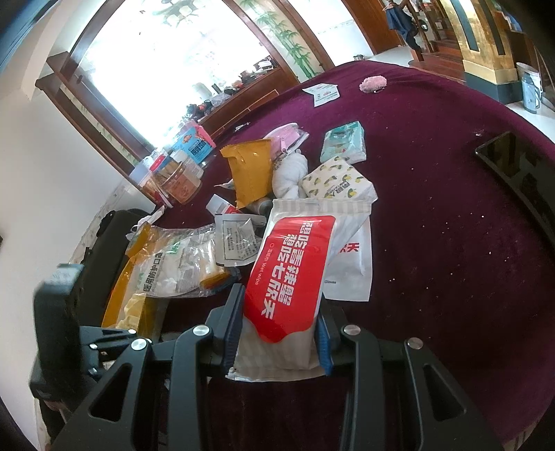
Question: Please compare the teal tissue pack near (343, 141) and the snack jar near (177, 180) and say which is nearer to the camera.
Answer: The teal tissue pack

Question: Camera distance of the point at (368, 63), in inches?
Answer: Approx. 18.3 inches

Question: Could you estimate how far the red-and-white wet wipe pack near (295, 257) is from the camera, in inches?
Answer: Approx. 4.2 inches

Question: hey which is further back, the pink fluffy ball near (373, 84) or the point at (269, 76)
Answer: The point at (269, 76)

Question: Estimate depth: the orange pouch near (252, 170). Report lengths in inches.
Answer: Approx. 9.5 inches

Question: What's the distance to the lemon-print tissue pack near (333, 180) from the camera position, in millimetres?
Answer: Approx. 197 millimetres

